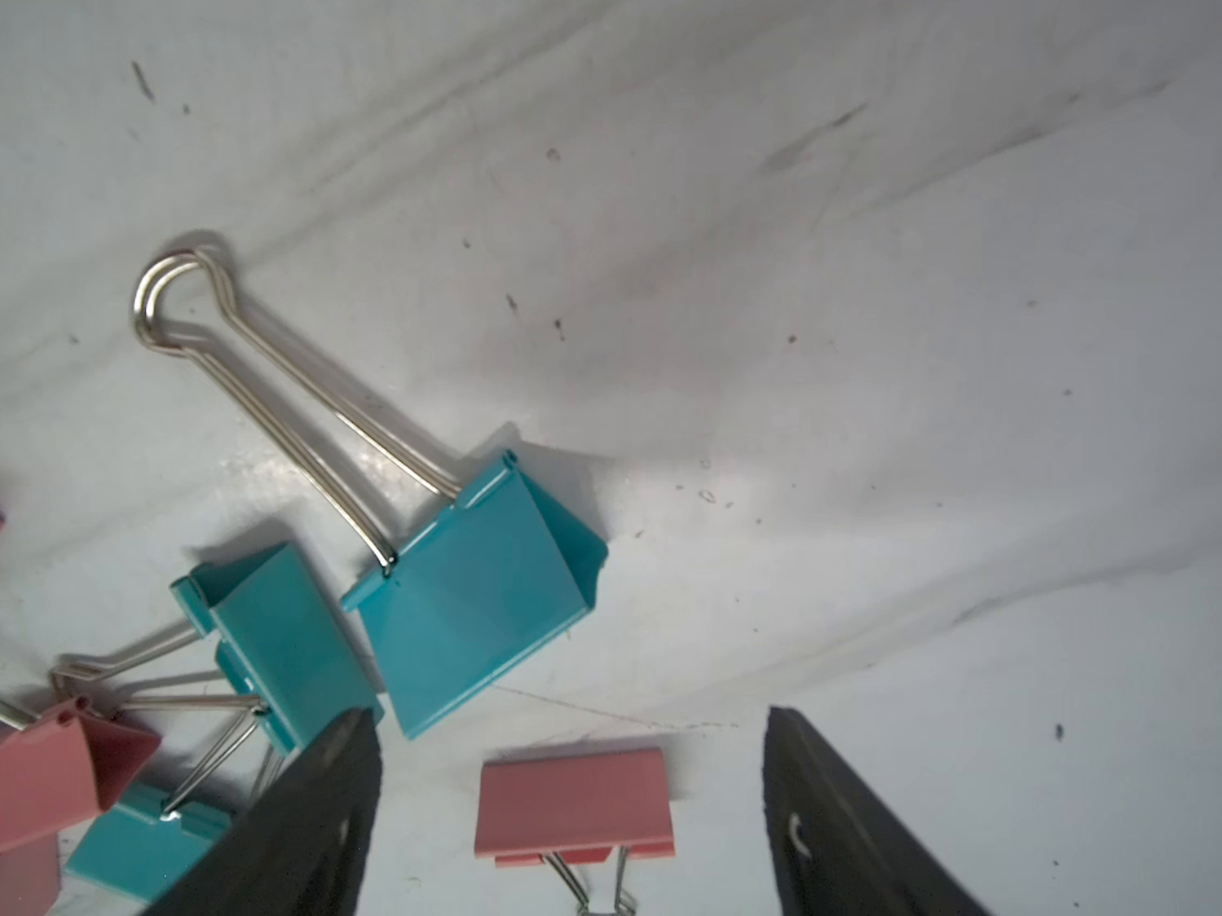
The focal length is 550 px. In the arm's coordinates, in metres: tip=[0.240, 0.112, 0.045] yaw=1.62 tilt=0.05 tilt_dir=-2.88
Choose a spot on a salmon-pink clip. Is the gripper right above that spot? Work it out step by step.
Salmon-pink clip: pixel (566, 808)
Going straight down, the gripper lands at: (576, 617)
Gap right in the image ≈ -0.002 m
Gap up in the image ≈ -0.053 m
Image right, in the arm's axes = (cos(yaw), sin(yaw)) = (cos(1.62), sin(1.62)) = (-0.049, 0.999)
Image up, in the arm's axes = (-sin(yaw), cos(yaw)) = (-0.999, -0.049)
Move = gap right · image right + gap up · image up = -0.002 · (-0.049, 0.999) + (-0.053) · (-0.999, -0.049) = (0.053, 0.001) m
New position = tip + move = (0.240, 0.112) + (0.053, 0.001) = (0.293, 0.113) m
Length of the move = √(0.053² + 0.001²) = 0.053 m
Lined up (within 0.02 m)? 0.053 ≥ 0.02, so no
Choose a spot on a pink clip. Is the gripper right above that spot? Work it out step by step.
Pink clip: pixel (44, 778)
Going straight down, the gripper lands at: (576, 617)
Gap right in the image ≈ -0.124 m
Gap up in the image ≈ -0.037 m
Image right, in the arm's axes = (cos(yaw), sin(yaw)) = (cos(1.62), sin(1.62)) = (-0.049, 0.999)
Image up, in the arm's axes = (-sin(yaw), cos(yaw)) = (-0.999, -0.049)
Move = gap right · image right + gap up · image up = -0.124 · (-0.049, 0.999) + (-0.037) · (-0.999, -0.049) = (0.043, -0.122) m
New position = tip + move = (0.240, 0.112) + (0.043, -0.122) = (0.283, -0.010) m
Length of the move = √(0.043² + (-0.122)²) = 0.129 m
Lined up (within 0.02 m)? 0.129 ≥ 0.02, so no
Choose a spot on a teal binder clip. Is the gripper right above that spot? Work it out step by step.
Teal binder clip: pixel (484, 587)
Going straight down, the gripper lands at: (576, 617)
Gap right in the image ≈ -0.017 m
Gap up in the image ≈ 0.016 m
Image right, in the arm's axes = (cos(yaw), sin(yaw)) = (cos(1.62), sin(1.62)) = (-0.049, 0.999)
Image up, in the arm's axes = (-sin(yaw), cos(yaw)) = (-0.999, -0.049)
Move = gap right · image right + gap up · image up = -0.017 · (-0.049, 0.999) + 0.016 · (-0.999, -0.049) = (-0.015, -0.018) m
New position = tip + move = (0.240, 0.112) + (-0.015, -0.018) = (0.225, 0.094) m
Length of the move = √((-0.015)² + (-0.018)²) = 0.023 m
Lined up (within 0.02 m)? 0.023 ≥ 0.02, so no
